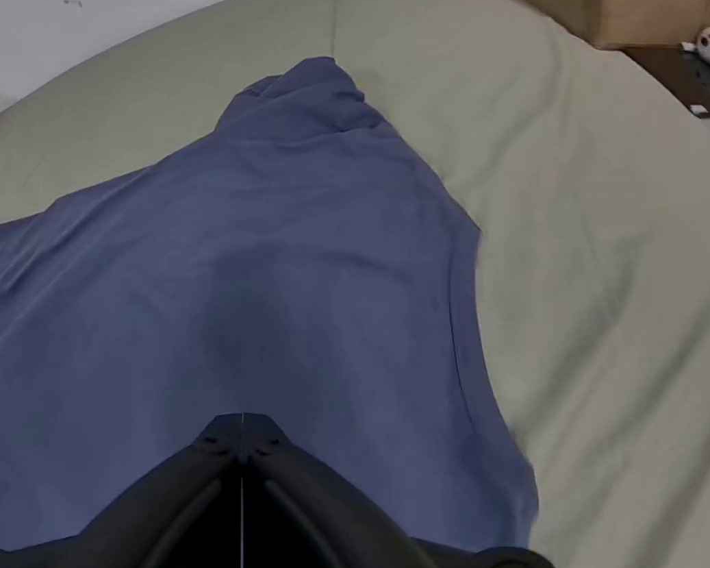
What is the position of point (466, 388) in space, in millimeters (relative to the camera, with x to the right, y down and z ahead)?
(70, 63, 232)

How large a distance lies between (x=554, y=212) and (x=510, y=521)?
0.22 m

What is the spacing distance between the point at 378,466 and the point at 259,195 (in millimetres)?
236

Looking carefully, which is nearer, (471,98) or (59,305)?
(59,305)

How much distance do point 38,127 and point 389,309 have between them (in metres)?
0.78

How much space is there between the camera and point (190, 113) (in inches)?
17.29

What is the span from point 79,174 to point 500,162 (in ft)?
1.66

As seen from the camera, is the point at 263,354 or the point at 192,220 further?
the point at 192,220

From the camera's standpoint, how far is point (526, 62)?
406 millimetres

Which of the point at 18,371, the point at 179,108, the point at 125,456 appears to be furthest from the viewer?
the point at 179,108

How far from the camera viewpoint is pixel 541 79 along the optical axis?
384mm

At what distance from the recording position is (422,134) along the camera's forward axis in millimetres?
353

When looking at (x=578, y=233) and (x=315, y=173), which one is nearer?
(x=578, y=233)

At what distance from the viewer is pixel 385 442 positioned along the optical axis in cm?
21.6

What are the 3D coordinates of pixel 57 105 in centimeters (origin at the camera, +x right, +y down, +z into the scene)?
(-60.5, -38.4, 59.0)

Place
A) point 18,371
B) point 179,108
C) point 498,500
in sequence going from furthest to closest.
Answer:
1. point 179,108
2. point 18,371
3. point 498,500

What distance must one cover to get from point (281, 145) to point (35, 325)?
297 mm

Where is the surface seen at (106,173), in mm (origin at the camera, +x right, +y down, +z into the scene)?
(-305, -141, 403)

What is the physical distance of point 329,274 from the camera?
0.28 metres

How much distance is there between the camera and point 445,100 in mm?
378

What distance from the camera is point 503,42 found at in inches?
17.16

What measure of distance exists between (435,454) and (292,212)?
0.21 meters

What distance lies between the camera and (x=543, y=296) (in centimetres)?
25.7
